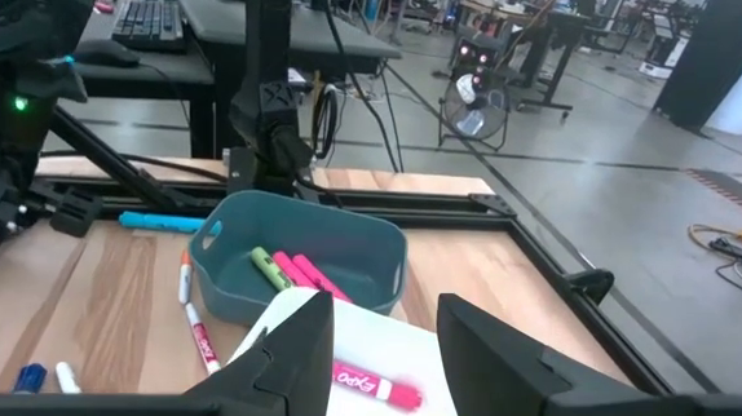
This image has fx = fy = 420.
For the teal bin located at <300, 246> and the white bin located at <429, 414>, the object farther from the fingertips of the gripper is the teal bin.
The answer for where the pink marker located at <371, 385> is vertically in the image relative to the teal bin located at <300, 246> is down.
